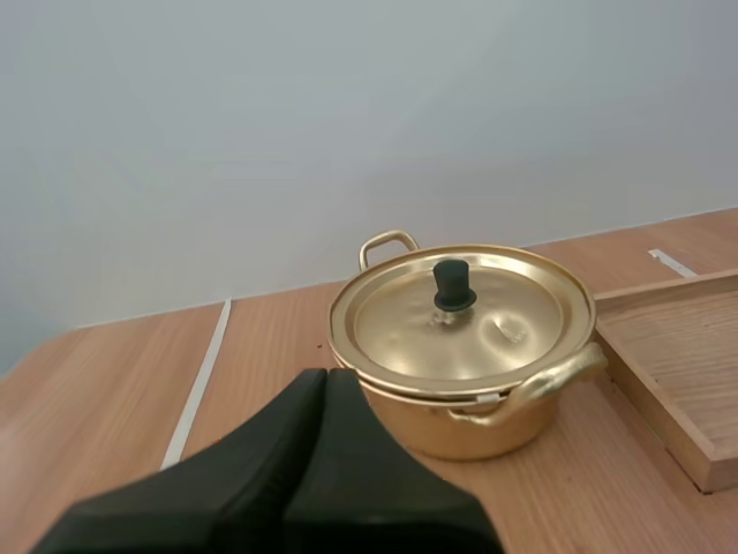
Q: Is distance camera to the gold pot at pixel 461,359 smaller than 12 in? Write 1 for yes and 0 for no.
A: 1
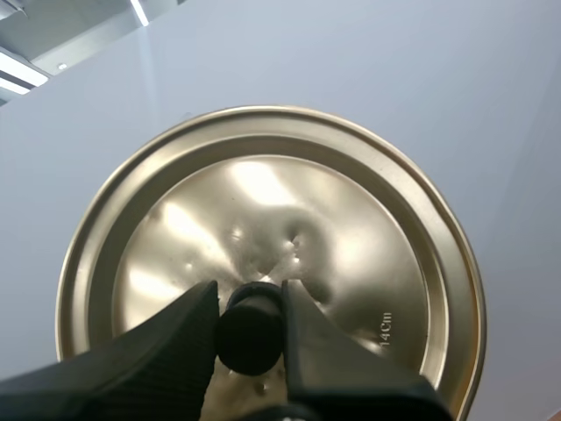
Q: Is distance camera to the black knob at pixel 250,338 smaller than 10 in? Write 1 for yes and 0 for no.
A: 1
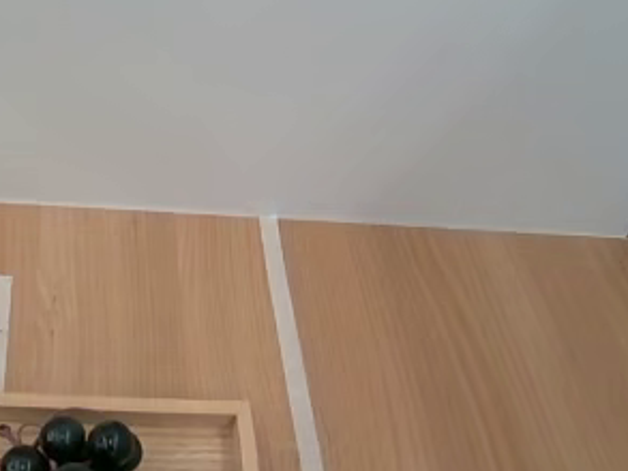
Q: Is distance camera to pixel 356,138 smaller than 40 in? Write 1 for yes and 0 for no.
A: 1
